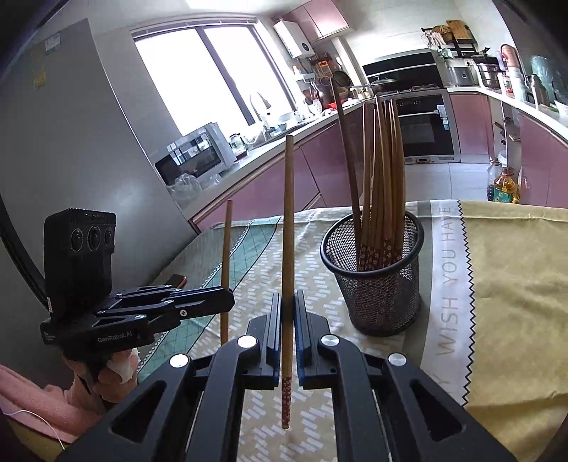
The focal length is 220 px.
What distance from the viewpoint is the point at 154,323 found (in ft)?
0.382

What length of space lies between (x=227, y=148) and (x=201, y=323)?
2.995ft

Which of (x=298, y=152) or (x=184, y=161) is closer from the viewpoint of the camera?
(x=184, y=161)

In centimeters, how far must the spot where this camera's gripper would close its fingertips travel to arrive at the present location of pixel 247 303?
20.4

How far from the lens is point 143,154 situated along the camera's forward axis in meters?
0.489

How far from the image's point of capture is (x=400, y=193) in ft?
0.541

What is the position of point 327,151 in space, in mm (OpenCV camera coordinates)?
(278, -618, 1321)

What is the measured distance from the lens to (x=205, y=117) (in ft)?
4.454

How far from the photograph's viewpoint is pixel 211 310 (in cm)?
14.9

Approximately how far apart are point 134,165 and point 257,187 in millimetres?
540

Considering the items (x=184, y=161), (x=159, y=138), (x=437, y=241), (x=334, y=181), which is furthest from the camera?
(x=334, y=181)

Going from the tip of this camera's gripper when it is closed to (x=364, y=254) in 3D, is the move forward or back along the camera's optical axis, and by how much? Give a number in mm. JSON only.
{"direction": "forward", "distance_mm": 69}

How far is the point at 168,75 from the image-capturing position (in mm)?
1048

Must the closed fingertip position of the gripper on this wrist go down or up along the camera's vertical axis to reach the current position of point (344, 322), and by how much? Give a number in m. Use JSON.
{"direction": "down", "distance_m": 0.048}

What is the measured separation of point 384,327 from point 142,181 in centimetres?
64.6

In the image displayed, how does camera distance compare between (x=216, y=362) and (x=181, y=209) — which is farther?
(x=181, y=209)

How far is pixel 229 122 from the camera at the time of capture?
1.526 metres

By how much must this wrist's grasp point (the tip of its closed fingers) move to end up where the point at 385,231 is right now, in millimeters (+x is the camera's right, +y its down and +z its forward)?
(86, -49, 46)

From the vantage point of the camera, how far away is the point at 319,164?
124.9 cm

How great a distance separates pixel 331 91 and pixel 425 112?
1195 mm

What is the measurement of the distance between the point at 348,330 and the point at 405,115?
2.271 meters

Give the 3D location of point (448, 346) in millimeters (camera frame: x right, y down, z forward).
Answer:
(149, 92, 142)

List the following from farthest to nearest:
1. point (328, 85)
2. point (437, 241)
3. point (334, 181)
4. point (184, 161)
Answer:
point (328, 85), point (334, 181), point (184, 161), point (437, 241)

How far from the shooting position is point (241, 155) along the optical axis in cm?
118.7

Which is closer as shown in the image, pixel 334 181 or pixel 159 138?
pixel 159 138

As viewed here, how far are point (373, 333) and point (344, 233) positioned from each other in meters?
0.104

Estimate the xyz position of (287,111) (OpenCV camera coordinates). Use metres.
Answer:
(0.017, -1.447, 2.027)
